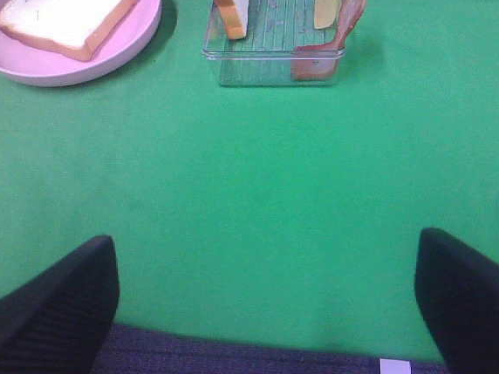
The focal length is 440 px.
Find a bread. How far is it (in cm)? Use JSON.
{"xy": [65, 17], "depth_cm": 47.3}
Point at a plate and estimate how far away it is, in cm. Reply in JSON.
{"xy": [27, 64], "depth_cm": 46.7}
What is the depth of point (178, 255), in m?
0.343
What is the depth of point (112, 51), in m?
0.471
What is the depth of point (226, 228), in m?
0.352
